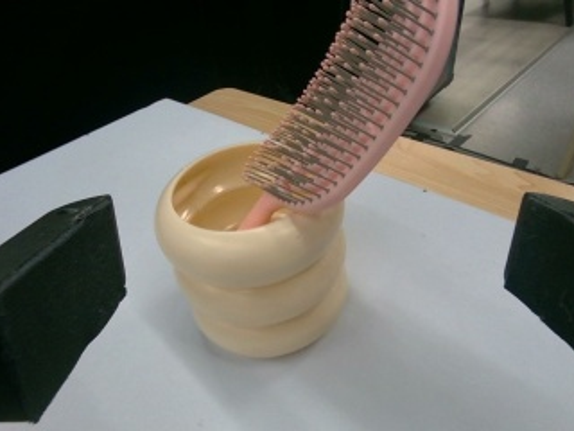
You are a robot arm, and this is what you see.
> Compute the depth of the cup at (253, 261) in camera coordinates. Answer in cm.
~17.9 centimeters
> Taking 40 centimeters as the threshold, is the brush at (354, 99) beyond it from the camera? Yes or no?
no
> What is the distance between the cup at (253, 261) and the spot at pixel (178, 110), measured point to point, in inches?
~15.9 inches
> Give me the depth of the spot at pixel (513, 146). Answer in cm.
~160.5 centimeters
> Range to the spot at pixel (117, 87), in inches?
~43.8 inches
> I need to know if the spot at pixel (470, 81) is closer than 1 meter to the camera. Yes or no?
no
